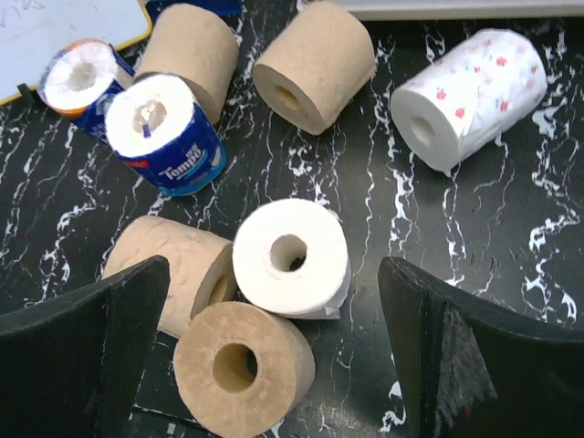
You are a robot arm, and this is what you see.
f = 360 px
Wider than 7 centimeters? I mean the white roll @ <290, 255>. Answer: yes
What depth would a depth sensor at the camera report for the tan paper towel roll @ <238, 405>? Answer: 29.6 centimeters
how far is it the white roll @ <290, 255> to the tan paper towel roll @ <238, 405> Answer: 14.7 centimeters
